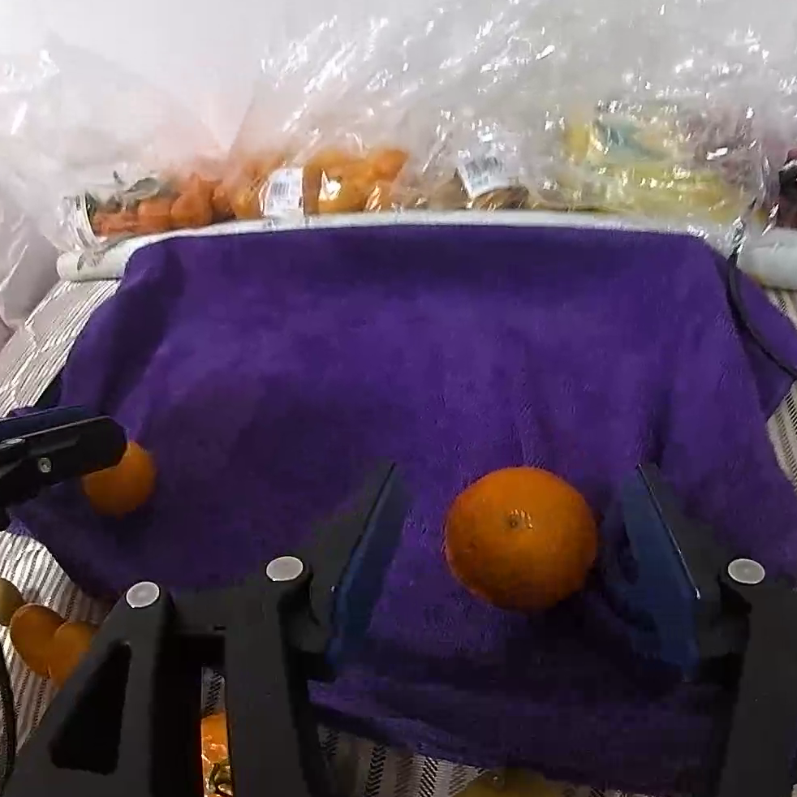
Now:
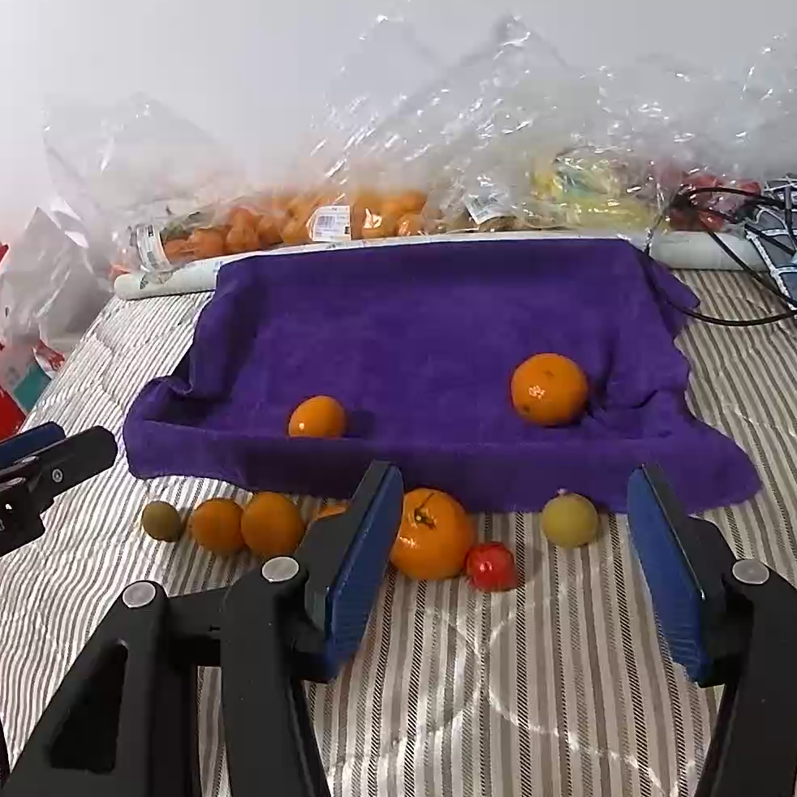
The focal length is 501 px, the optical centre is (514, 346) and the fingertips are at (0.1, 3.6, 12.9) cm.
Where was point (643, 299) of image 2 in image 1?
[723, 341]
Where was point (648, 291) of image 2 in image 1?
[732, 329]
